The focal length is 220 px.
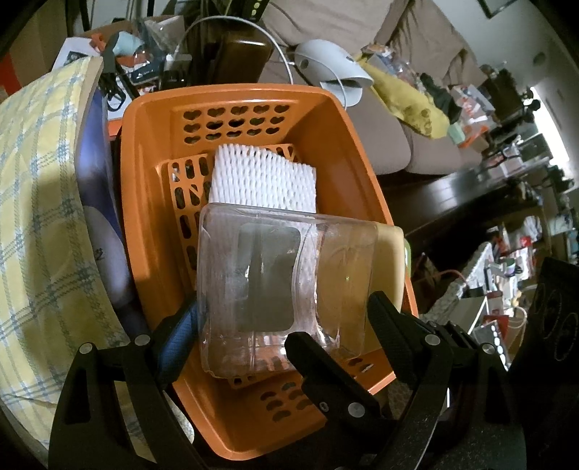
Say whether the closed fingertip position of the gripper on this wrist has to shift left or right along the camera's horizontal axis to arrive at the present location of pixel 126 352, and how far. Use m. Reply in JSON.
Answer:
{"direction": "left", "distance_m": 0.059}

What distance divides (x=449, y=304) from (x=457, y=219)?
1338 mm

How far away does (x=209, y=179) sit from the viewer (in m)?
0.24

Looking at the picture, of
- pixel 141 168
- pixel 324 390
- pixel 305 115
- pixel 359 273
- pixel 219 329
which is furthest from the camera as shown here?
pixel 305 115

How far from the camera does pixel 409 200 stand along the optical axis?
1.18 metres

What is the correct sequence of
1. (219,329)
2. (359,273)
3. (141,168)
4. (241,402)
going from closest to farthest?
(219,329) < (359,273) < (141,168) < (241,402)

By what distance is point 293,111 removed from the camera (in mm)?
246

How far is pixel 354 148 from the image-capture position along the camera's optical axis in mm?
226

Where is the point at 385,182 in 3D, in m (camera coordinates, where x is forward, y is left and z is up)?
(1.122, -0.540, 0.279)

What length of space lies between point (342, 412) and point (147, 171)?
0.22 m

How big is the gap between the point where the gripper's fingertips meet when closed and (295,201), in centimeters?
13.8

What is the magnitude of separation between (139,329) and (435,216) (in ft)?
5.34

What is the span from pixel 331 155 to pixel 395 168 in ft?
1.69

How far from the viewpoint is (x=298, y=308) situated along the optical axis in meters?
0.11

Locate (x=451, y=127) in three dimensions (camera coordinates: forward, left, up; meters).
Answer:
(0.805, -0.828, 0.533)

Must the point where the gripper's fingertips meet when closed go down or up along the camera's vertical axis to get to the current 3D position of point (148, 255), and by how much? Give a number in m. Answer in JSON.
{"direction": "up", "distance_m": 0.019}

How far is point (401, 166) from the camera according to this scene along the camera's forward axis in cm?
66.2

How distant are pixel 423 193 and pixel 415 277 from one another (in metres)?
0.71

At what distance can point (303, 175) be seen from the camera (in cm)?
25.7

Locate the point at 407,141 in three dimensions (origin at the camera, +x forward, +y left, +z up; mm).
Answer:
(642, -411, 313)

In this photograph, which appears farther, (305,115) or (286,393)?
(305,115)

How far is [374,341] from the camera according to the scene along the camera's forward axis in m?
0.12

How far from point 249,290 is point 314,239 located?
0.04m

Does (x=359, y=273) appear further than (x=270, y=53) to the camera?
No

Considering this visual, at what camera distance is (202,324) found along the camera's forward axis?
0.308ft

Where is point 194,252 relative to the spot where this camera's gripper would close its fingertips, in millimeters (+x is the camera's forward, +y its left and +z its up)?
(85, 95, 15)

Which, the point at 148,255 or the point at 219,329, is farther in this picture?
the point at 148,255
